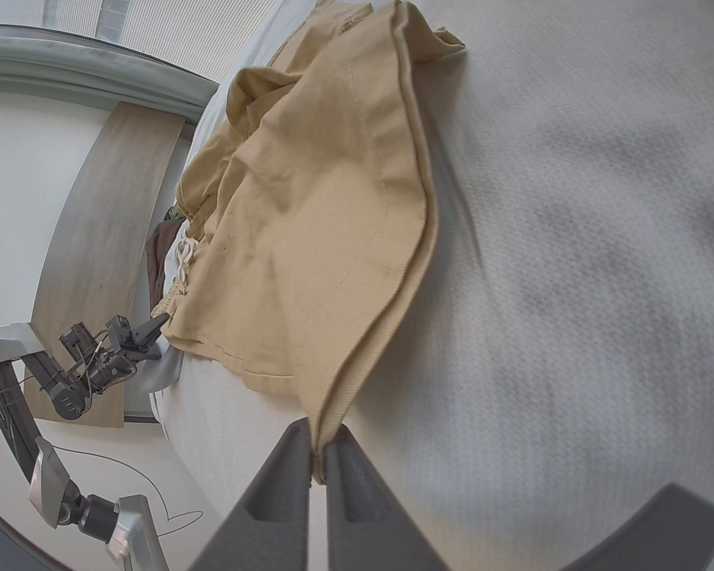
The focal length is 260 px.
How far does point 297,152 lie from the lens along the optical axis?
0.473 ft

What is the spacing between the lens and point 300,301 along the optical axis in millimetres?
118

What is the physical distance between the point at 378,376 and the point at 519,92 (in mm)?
129

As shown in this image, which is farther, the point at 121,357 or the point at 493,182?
the point at 121,357

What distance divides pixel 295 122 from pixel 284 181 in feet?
0.129

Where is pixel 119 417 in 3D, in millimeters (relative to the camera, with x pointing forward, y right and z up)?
(593, -806, -466)

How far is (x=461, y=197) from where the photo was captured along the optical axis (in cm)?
9.5

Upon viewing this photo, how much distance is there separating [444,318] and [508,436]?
4.6 centimetres

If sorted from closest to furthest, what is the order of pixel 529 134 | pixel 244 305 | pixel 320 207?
pixel 529 134
pixel 320 207
pixel 244 305

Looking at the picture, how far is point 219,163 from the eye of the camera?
0.252 m

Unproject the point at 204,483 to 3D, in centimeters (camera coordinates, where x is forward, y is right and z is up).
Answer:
(24.8, -19.3, -26.6)

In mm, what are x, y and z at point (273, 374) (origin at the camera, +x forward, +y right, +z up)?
(152, -52, -57)

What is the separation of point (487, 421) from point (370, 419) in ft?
0.164

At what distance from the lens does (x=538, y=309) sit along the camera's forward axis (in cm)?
7.2

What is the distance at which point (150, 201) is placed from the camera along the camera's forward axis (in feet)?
2.844

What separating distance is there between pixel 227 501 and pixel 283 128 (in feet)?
1.120

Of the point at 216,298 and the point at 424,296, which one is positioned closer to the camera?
the point at 424,296

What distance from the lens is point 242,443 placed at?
0.185 meters

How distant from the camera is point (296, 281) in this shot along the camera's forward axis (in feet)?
0.413

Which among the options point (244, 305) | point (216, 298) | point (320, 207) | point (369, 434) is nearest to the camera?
point (369, 434)

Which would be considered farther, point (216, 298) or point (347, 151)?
point (216, 298)

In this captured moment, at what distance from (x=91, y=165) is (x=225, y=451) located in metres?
1.334

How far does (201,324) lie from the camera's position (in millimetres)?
260
